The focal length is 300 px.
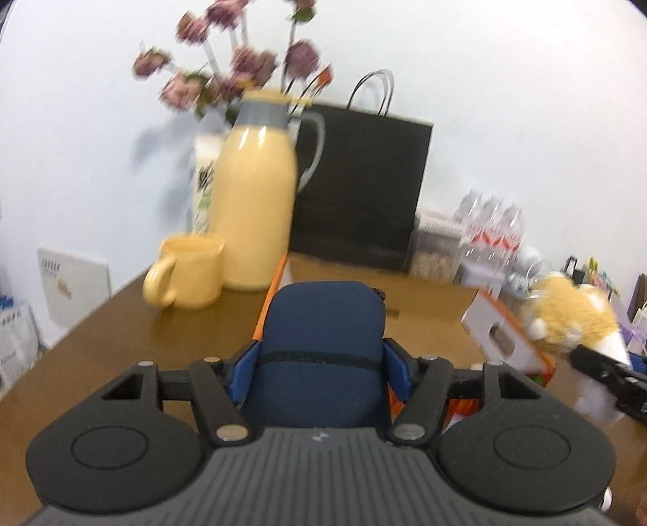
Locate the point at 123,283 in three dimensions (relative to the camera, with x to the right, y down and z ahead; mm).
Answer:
(-615, 42, 797)

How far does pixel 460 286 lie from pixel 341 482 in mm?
468

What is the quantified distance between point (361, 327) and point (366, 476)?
8.5 centimetres

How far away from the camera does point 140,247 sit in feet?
2.463

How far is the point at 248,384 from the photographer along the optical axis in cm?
11.2

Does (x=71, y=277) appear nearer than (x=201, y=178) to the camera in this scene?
No

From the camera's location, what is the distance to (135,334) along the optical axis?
0.313 metres

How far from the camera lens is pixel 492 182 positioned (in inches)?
25.10

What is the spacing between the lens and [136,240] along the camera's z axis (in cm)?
74.4

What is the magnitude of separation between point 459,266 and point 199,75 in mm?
674

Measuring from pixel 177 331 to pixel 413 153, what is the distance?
497 millimetres

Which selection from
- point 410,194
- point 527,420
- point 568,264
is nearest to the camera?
point 527,420

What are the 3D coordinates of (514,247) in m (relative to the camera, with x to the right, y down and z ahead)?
(0.476, -0.057, 0.636)

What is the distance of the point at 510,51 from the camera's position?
503 millimetres

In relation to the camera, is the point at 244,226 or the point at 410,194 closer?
the point at 244,226

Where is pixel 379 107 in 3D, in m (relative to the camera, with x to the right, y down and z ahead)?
(0.131, -0.364, 0.600)

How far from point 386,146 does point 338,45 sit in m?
0.291

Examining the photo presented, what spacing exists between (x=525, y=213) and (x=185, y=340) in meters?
0.809

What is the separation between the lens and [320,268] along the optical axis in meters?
0.448

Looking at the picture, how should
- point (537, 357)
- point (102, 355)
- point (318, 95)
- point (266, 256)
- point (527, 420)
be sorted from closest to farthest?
point (527, 420)
point (102, 355)
point (537, 357)
point (266, 256)
point (318, 95)

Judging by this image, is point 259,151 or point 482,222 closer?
point 259,151

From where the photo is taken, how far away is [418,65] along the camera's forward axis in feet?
1.817

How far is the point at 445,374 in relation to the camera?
0.290 feet
